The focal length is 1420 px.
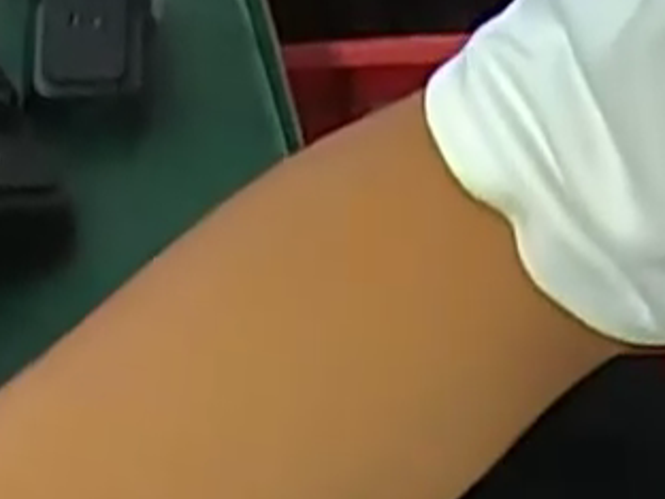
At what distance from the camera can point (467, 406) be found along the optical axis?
0.372 meters

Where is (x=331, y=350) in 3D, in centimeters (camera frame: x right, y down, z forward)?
(-0.1, 2.5, 35.4)

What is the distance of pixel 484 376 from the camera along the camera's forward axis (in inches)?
14.54

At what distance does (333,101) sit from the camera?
28.90 inches

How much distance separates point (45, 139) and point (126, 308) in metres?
0.117

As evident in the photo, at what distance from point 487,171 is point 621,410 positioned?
0.568 ft

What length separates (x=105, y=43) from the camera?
17.62 inches

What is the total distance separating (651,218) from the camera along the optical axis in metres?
0.319

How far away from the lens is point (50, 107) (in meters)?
0.441

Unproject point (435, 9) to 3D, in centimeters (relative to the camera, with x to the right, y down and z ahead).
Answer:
(8.1, -19.2, 115.8)

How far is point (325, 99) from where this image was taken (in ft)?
2.402

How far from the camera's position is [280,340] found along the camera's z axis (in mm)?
349

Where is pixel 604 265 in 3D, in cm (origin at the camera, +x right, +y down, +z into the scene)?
(6.2, 0.4, 34.0)

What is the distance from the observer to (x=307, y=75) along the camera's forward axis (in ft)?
2.339

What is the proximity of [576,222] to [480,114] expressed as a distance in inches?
1.36

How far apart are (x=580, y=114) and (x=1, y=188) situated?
164mm
